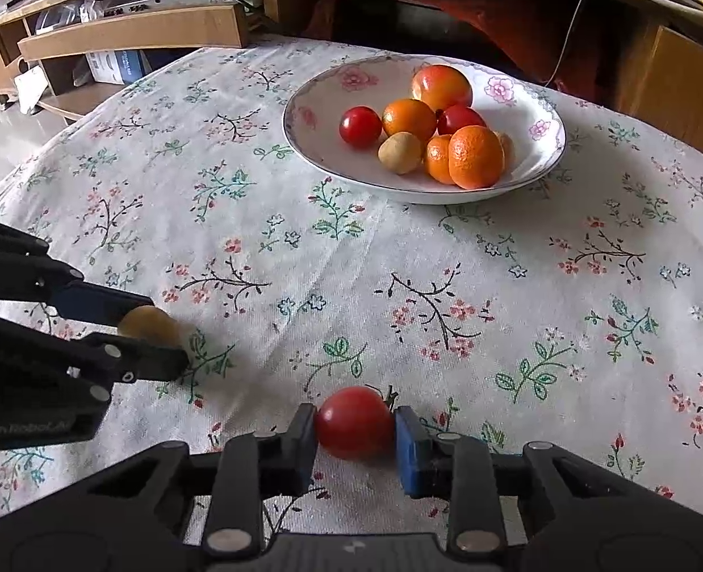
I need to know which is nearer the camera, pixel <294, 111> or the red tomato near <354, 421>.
The red tomato near <354, 421> is closer to the camera.
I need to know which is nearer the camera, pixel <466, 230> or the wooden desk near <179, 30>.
Pixel <466, 230> is closer to the camera.
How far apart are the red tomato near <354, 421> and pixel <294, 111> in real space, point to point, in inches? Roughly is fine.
8 in or so.
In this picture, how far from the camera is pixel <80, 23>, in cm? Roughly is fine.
50 cm.
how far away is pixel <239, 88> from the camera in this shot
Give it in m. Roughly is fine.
I'd say 0.35 m.
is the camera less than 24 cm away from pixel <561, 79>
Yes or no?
No
